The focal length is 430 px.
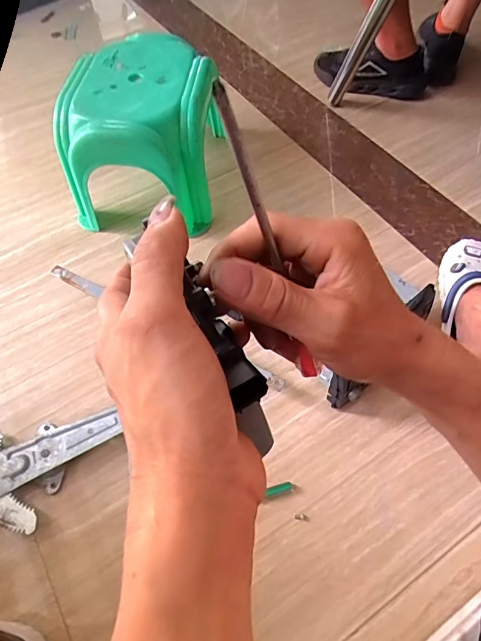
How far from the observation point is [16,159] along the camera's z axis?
0.928 m

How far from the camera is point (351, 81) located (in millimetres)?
957

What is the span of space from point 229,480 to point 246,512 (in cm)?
1.8

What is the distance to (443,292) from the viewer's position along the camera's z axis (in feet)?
2.392

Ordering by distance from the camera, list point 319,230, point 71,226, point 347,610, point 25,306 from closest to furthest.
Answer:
point 319,230 < point 347,610 < point 25,306 < point 71,226

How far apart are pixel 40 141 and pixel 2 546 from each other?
32.32 inches

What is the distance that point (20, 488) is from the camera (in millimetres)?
607

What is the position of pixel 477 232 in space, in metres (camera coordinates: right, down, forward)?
(0.463, -0.172, 0.830)

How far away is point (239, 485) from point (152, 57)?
0.795 meters

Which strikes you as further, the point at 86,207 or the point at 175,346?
the point at 86,207

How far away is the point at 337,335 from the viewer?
203 mm

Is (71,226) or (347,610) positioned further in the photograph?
(71,226)

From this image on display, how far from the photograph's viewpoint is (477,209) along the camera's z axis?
0.861 meters

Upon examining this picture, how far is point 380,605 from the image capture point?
1.785ft

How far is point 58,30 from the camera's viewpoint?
1154 mm

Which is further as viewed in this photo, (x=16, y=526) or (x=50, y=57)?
(x=50, y=57)

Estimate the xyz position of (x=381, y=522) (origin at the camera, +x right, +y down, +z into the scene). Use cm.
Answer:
(19.5, 28.1, 59.2)

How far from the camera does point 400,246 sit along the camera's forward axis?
830 mm

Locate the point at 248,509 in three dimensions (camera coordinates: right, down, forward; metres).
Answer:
(0.003, 0.077, 0.172)

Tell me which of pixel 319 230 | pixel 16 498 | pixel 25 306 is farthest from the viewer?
pixel 25 306

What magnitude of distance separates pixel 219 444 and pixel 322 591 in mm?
507

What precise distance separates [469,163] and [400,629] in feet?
2.957

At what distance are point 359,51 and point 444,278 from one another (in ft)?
1.627
